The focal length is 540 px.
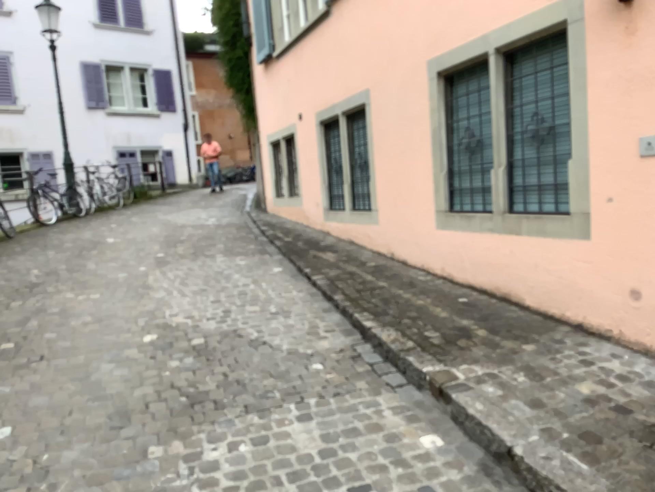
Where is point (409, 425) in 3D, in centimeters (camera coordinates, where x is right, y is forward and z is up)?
(41, 251, -84)

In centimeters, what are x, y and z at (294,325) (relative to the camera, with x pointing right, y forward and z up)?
(-20, 383, -57)

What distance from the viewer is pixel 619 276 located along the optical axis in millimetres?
2967

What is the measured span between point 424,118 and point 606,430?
306 centimetres

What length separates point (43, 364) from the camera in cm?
327

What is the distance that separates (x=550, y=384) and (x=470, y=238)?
1761 millimetres

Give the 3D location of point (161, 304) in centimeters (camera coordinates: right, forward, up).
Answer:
(-131, 437, -48)

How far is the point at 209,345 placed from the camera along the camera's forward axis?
3506 mm

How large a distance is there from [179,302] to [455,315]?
7.31 ft

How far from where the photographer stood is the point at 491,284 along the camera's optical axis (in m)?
4.00

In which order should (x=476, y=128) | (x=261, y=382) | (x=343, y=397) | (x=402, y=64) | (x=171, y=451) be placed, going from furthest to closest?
(x=402, y=64) → (x=476, y=128) → (x=261, y=382) → (x=343, y=397) → (x=171, y=451)

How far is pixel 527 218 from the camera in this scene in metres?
3.63

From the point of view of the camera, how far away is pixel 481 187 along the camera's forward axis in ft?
13.4

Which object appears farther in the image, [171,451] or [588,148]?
[588,148]

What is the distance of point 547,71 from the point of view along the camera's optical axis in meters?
3.37

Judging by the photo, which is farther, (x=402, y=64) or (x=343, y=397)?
(x=402, y=64)

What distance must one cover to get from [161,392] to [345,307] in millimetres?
1576

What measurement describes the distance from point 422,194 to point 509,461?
2.91 metres

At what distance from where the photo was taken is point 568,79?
318 cm

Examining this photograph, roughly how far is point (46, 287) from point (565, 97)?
4.59 m

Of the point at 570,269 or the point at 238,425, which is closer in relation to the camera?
the point at 238,425

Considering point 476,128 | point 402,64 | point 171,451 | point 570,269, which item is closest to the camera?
point 171,451

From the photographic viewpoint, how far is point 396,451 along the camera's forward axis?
7.58 ft
